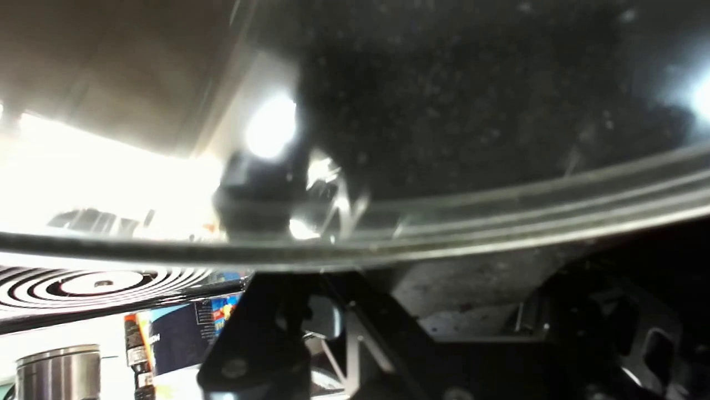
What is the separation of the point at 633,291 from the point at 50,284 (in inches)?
15.39

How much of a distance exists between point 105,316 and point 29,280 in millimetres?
201

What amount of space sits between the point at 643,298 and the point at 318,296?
0.291 feet

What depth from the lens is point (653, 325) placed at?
0.352 ft

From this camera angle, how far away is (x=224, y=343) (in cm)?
9.0

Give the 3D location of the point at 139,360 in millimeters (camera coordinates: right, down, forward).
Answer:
(-384, 280, 718)

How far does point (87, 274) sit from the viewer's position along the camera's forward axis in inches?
12.95

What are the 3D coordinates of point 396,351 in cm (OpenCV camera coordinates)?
(0.8, 3.0, 8.2)

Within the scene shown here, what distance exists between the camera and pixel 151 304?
501 millimetres

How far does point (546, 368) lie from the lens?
0.086m

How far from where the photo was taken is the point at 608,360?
0.078 m

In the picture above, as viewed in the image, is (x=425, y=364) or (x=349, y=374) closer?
(x=425, y=364)

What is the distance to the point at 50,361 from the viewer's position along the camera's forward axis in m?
0.861

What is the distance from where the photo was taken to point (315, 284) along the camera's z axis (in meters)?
0.120

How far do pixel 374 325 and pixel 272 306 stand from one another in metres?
0.028

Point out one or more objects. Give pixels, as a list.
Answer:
- lid (471, 139)

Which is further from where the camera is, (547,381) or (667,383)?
(667,383)

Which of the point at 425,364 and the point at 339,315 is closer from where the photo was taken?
the point at 425,364
